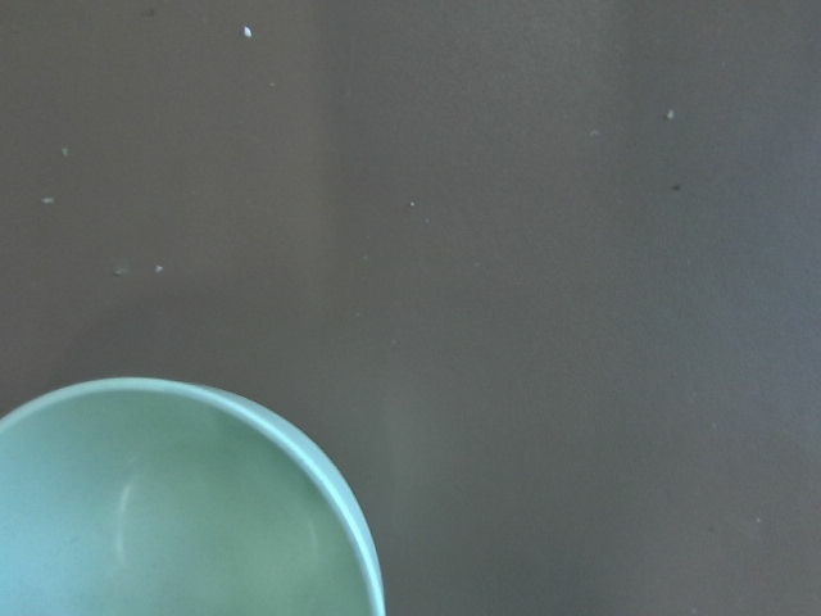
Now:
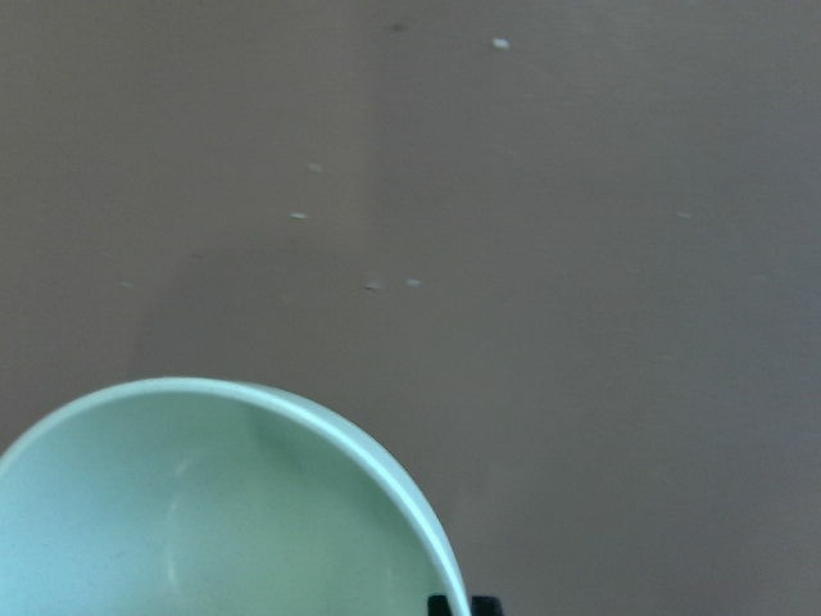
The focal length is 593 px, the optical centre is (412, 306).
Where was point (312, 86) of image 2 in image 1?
[66, 72]
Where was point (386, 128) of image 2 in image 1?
[139, 116]
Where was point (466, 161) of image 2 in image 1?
[215, 150]
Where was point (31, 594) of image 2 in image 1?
out of view
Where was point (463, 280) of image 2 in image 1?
[214, 268]
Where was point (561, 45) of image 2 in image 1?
[302, 38]
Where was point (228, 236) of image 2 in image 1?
out of view
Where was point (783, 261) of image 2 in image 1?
[503, 250]
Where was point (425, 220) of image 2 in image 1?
[177, 208]
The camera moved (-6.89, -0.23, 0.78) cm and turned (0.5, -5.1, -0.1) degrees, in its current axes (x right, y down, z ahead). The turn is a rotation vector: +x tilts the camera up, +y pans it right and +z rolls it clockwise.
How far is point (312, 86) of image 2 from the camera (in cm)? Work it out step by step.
In image 1: (66, 72)
Lens distortion: small
Without the rotation = (66, 72) rotated by (-0.5, 5.1, 0.1) degrees = (135, 88)
Shift in x = 135 - 312 = -177 px
Pixels from centre = 135 - 412 = -277 px
Depth = (focal length * move right - pixels from centre * move ahead) / shift = (593 * (-6.89) - (-277) * 0.78) / (-177) = (-4085.77 - (-216.06)) / (-177) = -3869.71 / (-177) = 21.9 cm
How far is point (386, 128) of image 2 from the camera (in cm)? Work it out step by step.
In image 1: (139, 116)
Lens distortion: small
Without the rotation = (139, 116) rotated by (-0.5, 5.1, 0.1) degrees = (202, 128)
Shift in x = 202 - 386 = -184 px
Pixels from centre = 202 - 412 = -210 px
Depth = (focal length * move right - pixels from centre * move ahead) / shift = (593 * (-6.89) - (-210) * 0.78) / (-184) = (-4085.77 - (-163.8)) / (-184) = -3921.97 / (-184) = 21.3 cm
